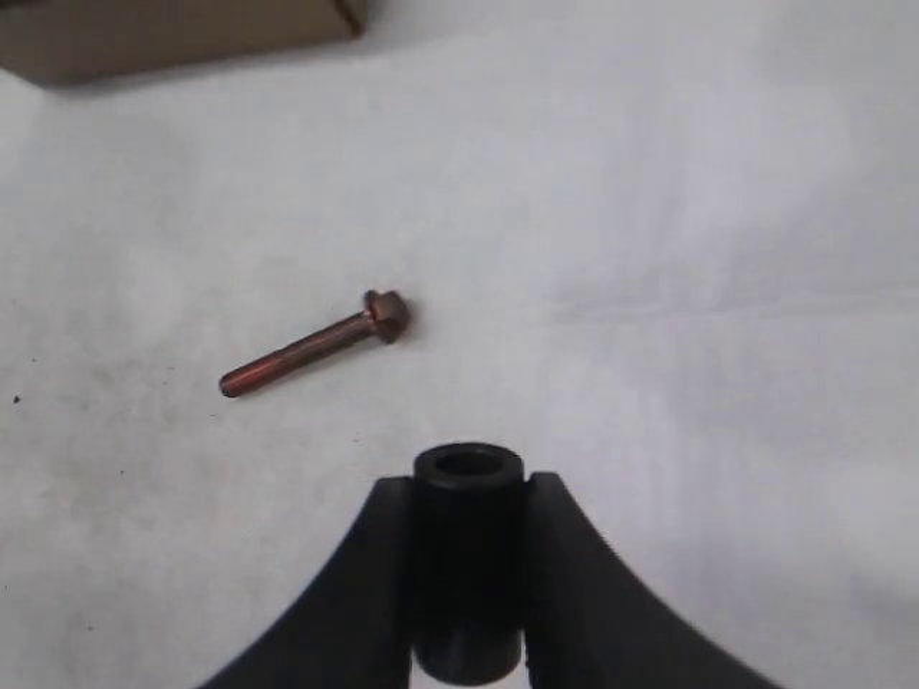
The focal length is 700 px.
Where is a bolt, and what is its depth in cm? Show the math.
Position in the image: (315, 346)
Edges: (244, 364), (408, 307)
Apparent span = √((408 - 244)² + (364 - 307)²) = 174 px
Actual span ≈ 6.5 cm
Distance = focal length × actual span / apparent span = 700 × 6.5 / 174 = 26.1 cm
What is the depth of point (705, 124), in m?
0.238
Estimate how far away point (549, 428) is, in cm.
23.8
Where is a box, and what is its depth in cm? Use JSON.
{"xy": [173, 33], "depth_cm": 26.2}
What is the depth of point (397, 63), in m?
0.266
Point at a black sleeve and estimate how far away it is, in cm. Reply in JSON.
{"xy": [468, 554], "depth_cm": 10.0}
